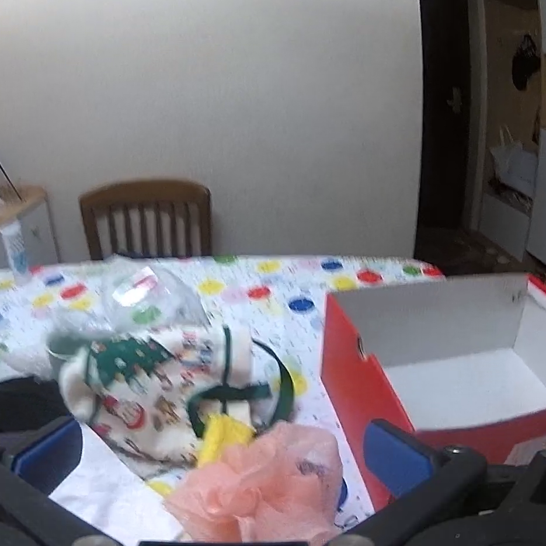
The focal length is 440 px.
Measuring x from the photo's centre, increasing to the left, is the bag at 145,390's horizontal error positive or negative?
Positive
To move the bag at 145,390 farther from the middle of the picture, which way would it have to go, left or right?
Left
